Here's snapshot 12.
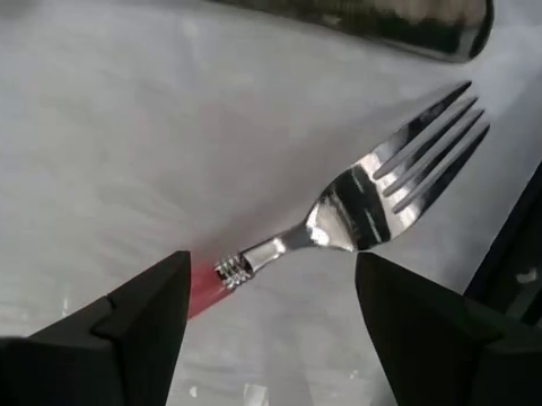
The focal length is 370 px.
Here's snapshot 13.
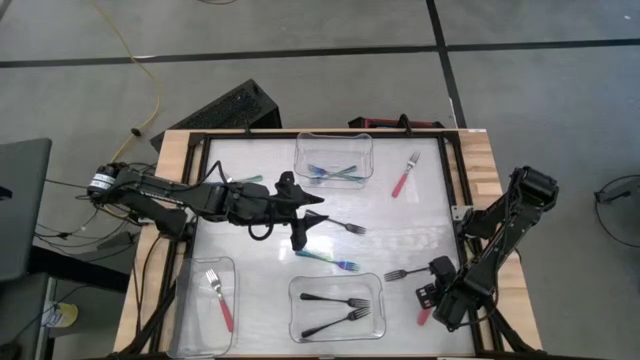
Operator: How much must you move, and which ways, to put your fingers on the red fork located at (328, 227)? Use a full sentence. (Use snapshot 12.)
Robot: The move that takes the tool tip to the red fork located at (328, 227), in its own frame, is 1.7 cm to the right, 0.8 cm up and 1.1 cm forward.
